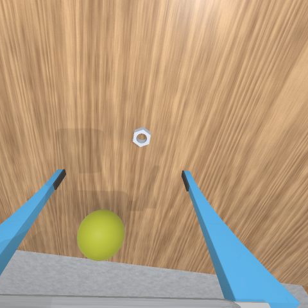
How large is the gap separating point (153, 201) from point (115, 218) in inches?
2.38

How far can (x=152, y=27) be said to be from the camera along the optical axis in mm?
156

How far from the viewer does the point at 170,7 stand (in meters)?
0.150

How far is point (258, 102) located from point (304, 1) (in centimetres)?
8.3

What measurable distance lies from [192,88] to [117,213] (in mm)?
209

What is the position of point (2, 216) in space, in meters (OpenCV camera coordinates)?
(-0.257, 0.107, 0.265)

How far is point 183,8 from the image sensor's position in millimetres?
151

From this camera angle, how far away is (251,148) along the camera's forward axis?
22.0 cm

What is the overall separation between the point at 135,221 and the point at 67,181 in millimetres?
126

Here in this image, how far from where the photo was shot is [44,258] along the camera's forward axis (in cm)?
185.6

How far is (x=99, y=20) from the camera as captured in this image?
0.151m

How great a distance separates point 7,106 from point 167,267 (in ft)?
1.236

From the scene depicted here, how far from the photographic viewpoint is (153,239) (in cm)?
30.0

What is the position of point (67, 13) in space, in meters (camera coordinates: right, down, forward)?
(-0.078, -0.126, 0.147)

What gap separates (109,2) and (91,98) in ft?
0.280

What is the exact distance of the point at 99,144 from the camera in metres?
0.209

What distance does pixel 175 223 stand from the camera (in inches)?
11.06

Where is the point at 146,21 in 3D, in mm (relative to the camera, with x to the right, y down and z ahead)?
(-7, -119, 154)
